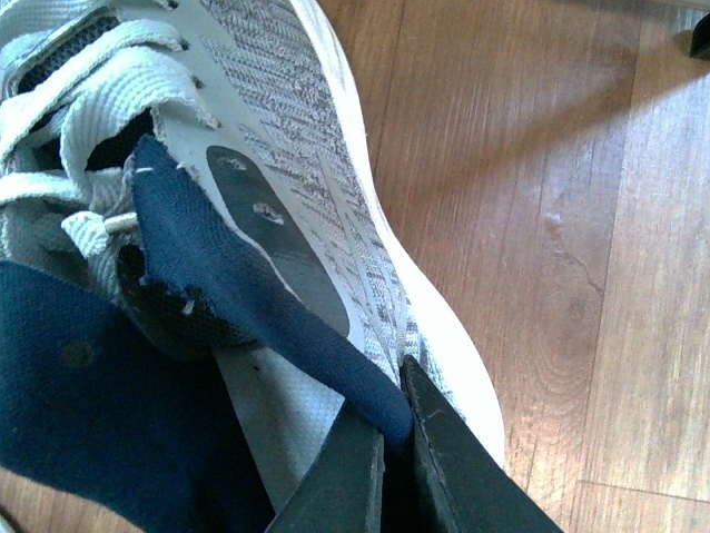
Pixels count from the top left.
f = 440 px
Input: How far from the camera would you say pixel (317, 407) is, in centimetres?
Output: That's 8.1 cm.
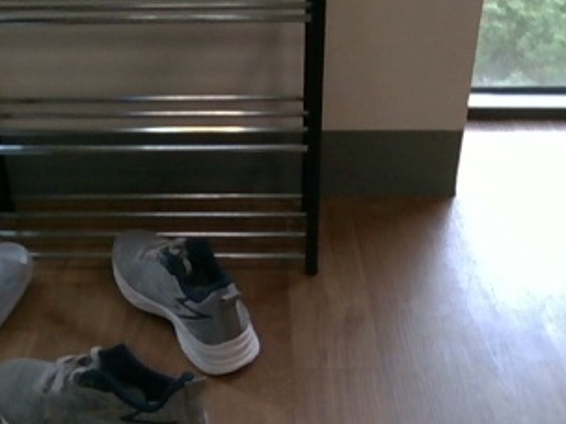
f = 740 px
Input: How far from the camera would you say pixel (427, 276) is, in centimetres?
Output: That's 107.7 cm.
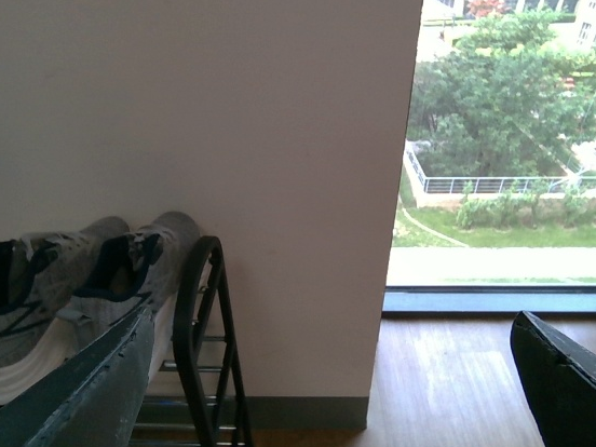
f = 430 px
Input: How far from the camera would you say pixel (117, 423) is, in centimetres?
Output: That's 8.2 cm.
